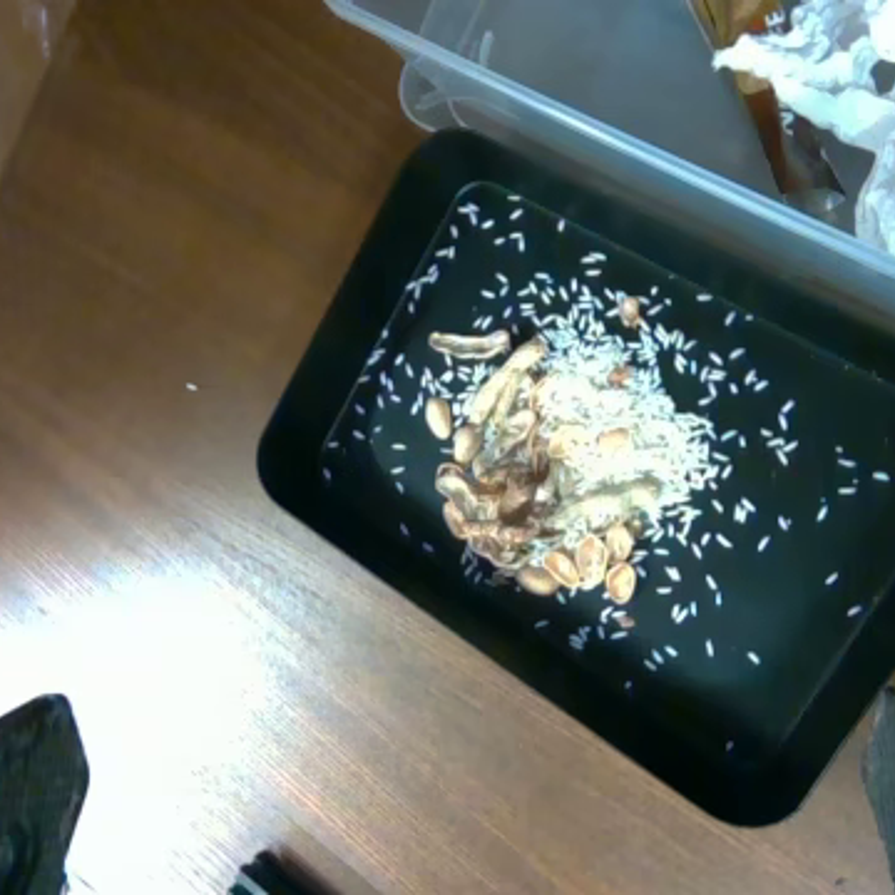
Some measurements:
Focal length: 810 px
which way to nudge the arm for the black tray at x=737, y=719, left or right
right
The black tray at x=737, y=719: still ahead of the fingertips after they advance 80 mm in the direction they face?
yes
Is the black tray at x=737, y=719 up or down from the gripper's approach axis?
down
